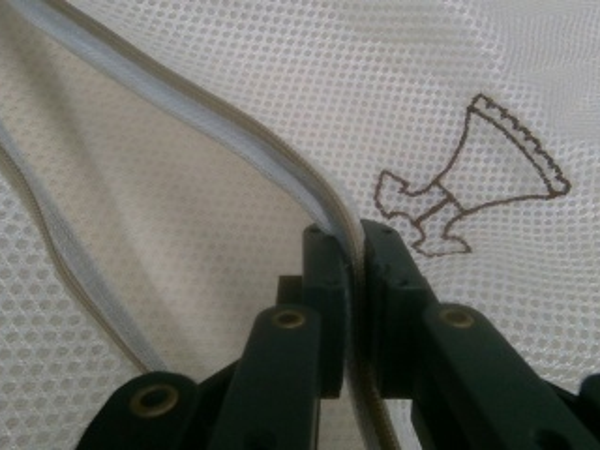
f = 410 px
Prompt: Of the two, pixel (231,411) and pixel (559,214), which one is farther back?
Response: pixel (559,214)

Prompt: I'd like the distance from the camera to pixel (374,197). (Unit: millimetres)
Response: 173

Prompt: how far is pixel (544,304) from pixel (559,214) in real life
(Unit: millimetres)
Response: 46

Prompt: From where the camera stands, is pixel (385,308) or pixel (375,214) closer?
Response: pixel (385,308)

Prompt: Length of the straight line joining pixel (428,254) and pixel (375,214)? (Unit: millimetres)
Response: 28

